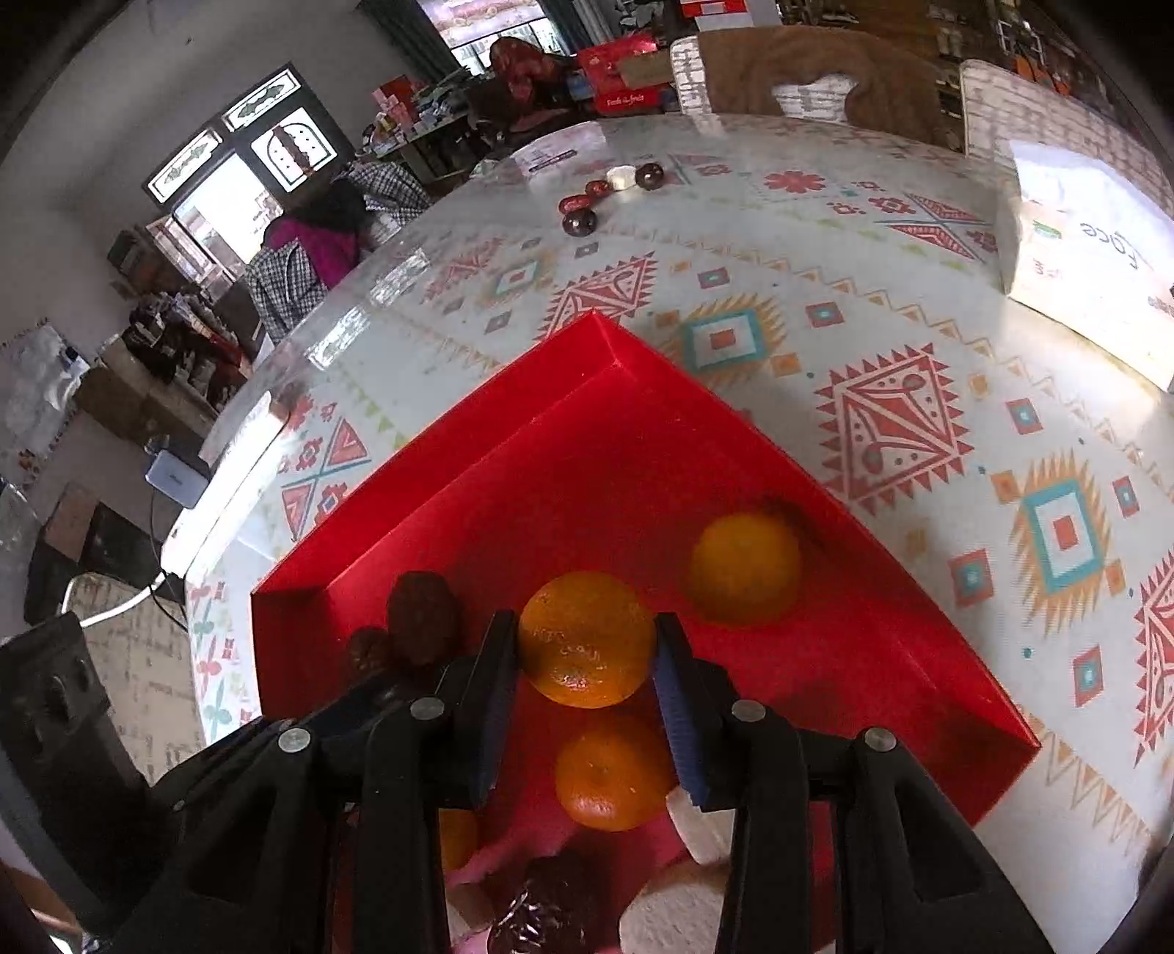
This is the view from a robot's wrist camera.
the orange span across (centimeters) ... 3.3
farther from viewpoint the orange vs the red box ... red box
